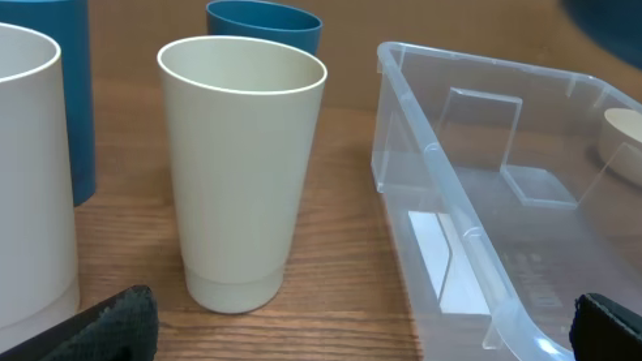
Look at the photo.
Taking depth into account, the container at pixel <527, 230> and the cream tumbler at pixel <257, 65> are 0.316 meters apart.
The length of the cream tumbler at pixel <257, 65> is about 0.178 meters.
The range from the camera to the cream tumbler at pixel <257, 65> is 0.268 meters.
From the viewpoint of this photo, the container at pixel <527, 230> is 0.435 meters away.
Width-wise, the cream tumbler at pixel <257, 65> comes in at 0.074 meters.
